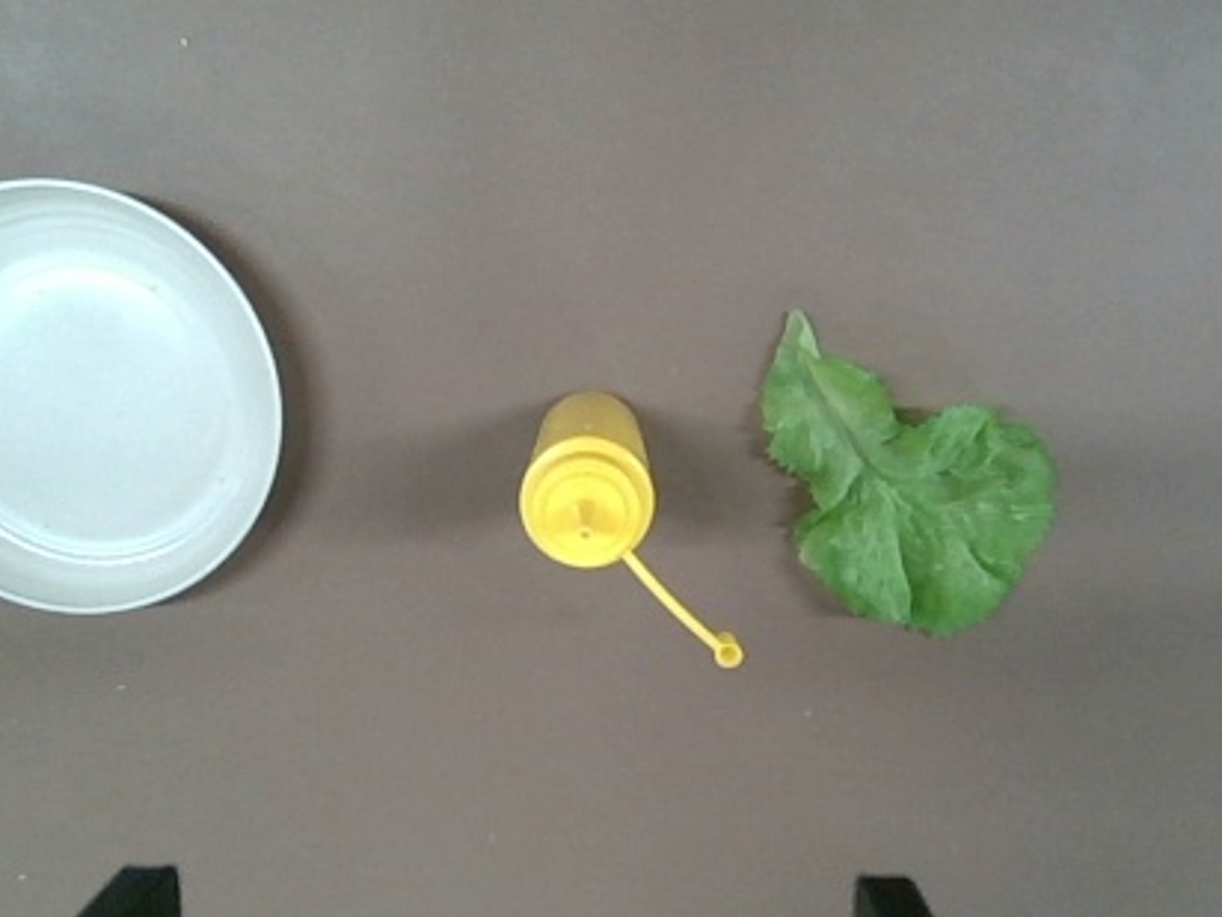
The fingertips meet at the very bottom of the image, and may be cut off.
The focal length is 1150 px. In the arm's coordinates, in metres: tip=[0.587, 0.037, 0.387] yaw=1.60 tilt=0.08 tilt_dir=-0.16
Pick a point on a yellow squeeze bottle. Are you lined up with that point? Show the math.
Yellow squeeze bottle: at (585, 500)
Going straight down, the gripper lands at: (574, 525)
Gap right in the picture ≈ 0.003 m
Gap up in the picture ≈ 0.009 m
Picture right, in the arm's axes = (cos(yaw), sin(yaw)) = (cos(1.60), sin(1.60)) = (-0.029, 1.000)
Picture up, in the arm's axes = (-sin(yaw), cos(yaw)) = (-1.000, -0.029)
Move = gap right × picture right + gap up × picture up = 0.003 × (-0.029, 1.000) + 0.009 × (-1.000, -0.029) = (-0.009, 0.003) m
Target = tip + move = (0.587, 0.037) + (-0.009, 0.003) = (0.578, 0.040) m
Length of the move = √((-0.009)² + 0.003²) = 0.009 m
Lined up (within 0.02 m)? 0.009 < 0.02, so yes
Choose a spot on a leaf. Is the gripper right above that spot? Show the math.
Leaf: at (923, 529)
Going straight down, the gripper lands at: (574, 525)
Gap right in the picture ≈ 0.160 m
Gap up in the picture ≈ -0.038 m
Picture right, in the arm's axes = (cos(yaw), sin(yaw)) = (cos(1.60), sin(1.60)) = (-0.029, 1.000)
Picture up, in the arm's axes = (-sin(yaw), cos(yaw)) = (-1.000, -0.029)
Move = gap right × picture right + gap up × picture up = 0.160 × (-0.029, 1.000) + (-0.038) × (-1.000, -0.029) = (0.033, 0.161) m
Target = tip + move = (0.587, 0.037) + (0.033, 0.161) = (0.620, 0.198) m
Length of the move = √(0.033² + 0.161²) = 0.164 m
Lined up (within 0.02 m)? 0.164 ≥ 0.02, so no
